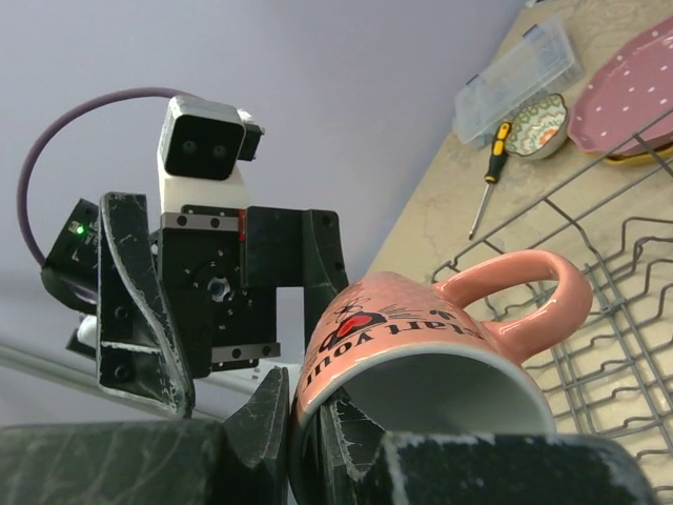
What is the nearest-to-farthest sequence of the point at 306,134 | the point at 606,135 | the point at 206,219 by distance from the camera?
the point at 206,219
the point at 606,135
the point at 306,134

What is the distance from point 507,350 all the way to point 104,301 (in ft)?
0.624

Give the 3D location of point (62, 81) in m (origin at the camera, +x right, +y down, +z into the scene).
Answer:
(-0.427, -0.266, 0.685)

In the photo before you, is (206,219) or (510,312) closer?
(206,219)

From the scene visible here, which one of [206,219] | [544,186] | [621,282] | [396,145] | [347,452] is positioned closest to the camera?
[347,452]

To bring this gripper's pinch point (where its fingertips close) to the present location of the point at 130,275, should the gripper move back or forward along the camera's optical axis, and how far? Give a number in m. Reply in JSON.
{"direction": "forward", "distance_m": 0.066}

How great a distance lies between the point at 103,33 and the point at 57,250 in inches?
22.05

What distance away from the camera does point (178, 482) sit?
0.105ft

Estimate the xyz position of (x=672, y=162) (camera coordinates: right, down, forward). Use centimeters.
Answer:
(34.4, -9.2, 48.2)

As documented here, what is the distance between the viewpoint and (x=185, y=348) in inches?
9.83

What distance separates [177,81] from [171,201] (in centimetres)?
56.0

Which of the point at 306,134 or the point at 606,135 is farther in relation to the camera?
the point at 306,134

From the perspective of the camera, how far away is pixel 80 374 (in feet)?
2.619

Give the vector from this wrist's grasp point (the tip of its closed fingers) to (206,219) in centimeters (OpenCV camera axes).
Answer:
(-6.9, -5.8, 12.6)

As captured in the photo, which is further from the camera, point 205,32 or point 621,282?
point 205,32

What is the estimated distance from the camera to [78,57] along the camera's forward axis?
68.5 centimetres

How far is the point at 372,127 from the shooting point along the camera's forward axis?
0.879 meters

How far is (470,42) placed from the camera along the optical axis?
2.955 ft

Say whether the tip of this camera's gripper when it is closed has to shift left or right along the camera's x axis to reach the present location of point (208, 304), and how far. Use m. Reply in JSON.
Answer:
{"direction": "left", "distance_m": 0.064}

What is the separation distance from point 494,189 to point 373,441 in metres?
0.702

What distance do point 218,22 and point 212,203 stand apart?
58.4 centimetres

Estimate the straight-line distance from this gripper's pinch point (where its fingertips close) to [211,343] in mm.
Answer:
140

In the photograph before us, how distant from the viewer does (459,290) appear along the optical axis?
0.527ft

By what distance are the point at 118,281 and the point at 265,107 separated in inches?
24.99

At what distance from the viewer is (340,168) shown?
34.60 inches

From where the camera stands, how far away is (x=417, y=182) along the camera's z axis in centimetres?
94.2

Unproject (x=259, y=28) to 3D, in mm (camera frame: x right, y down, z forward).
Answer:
(-131, -377, 764)
